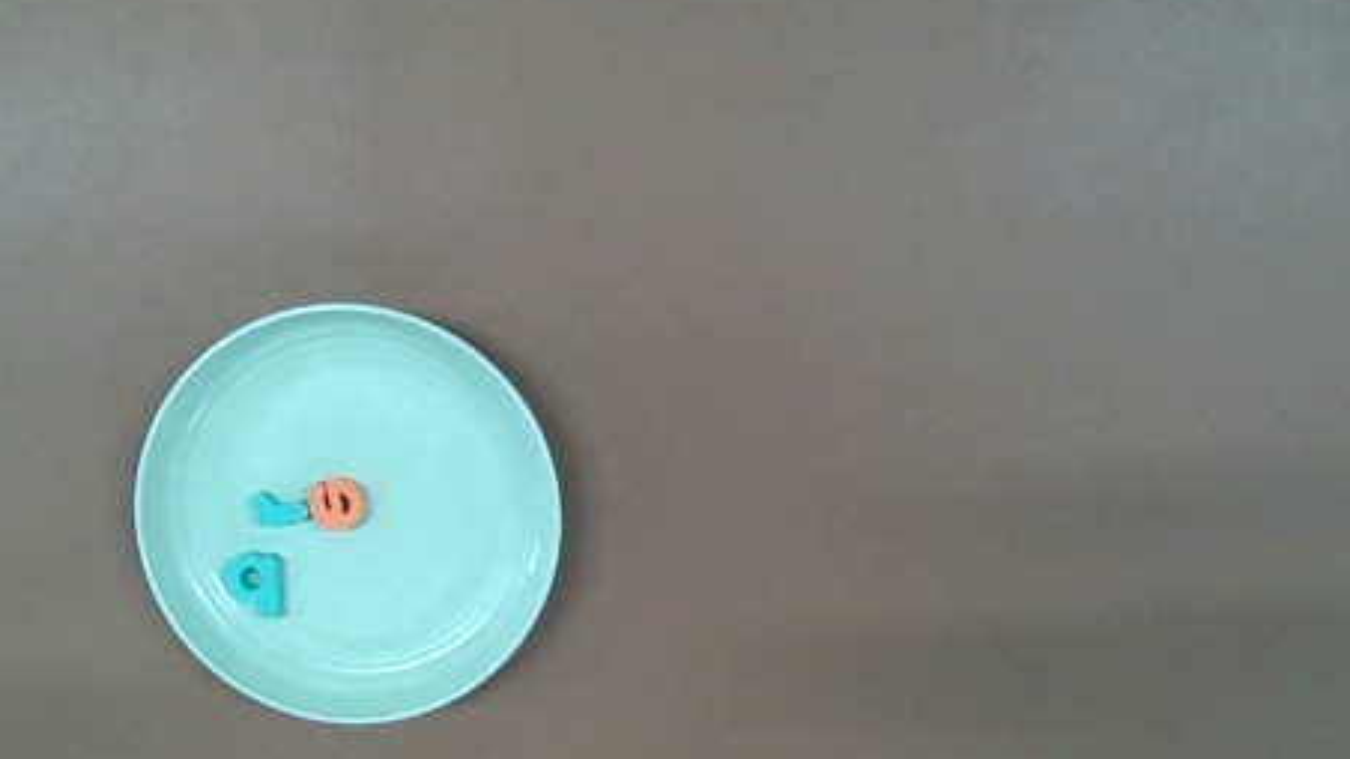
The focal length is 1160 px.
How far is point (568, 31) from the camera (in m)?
0.520
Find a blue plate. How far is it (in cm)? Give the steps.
Pixel: (410, 605)
Edge pixels: (135, 513), (560, 513)
Size in pixels = 560 - 135 = 425 px
Physical size ~ 19.8 cm
Depth = focal length * physical size / size in pixels = 1160 * 19.8 / 425 = 54.0 cm
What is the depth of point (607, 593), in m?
0.558
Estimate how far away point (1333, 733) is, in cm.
55.3
